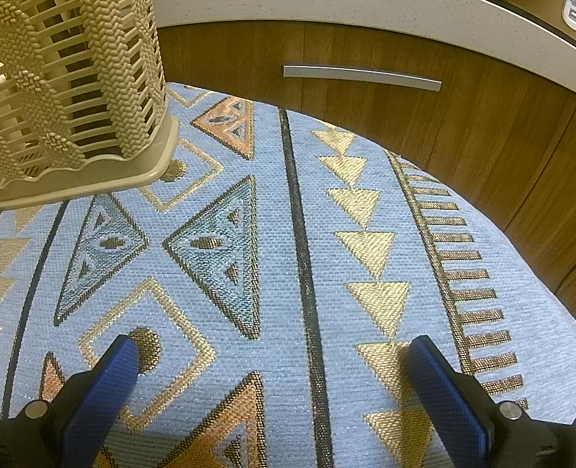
Order the surface at (96, 68) and the surface at (418, 57) by distance to the camera: which is closest?
the surface at (96, 68)
I need the depth offset of the surface at (468, 28) relative to the surface at (47, 311), please.
approx. 11 centimetres
So how far is the surface at (397, 404) from the surface at (96, 68)?
approx. 22 centimetres
Which has more distance from the camera: the surface at (481, 6) or the surface at (408, 73)?
the surface at (408, 73)
Could you estimate how far the surface at (397, 404) is from the camera?
approx. 13 centimetres
What is the Euclidean distance between the surface at (468, 28) and the surface at (408, 73)?
approx. 9 centimetres
